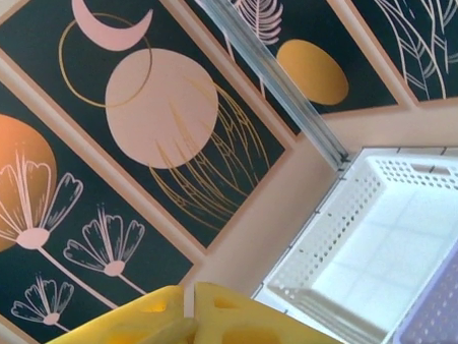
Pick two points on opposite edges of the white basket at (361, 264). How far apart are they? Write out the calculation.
Physical size ≈ 32.8 cm
Edge pixels: (322, 324), (437, 156)
Size in the image = √((437 − 322)² + (324 − 156)²) = 204 px
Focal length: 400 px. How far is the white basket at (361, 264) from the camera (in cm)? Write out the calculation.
Depth = focal length × physical size / size in the image = 400 × 32.8 / 204 = 64.3 cm
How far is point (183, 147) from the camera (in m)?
0.866
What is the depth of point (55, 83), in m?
0.760
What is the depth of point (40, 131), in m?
0.749
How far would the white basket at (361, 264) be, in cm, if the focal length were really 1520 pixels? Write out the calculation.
Depth = focal length × physical size / size in the image = 1520 × 32.8 / 204 = 244.4 cm
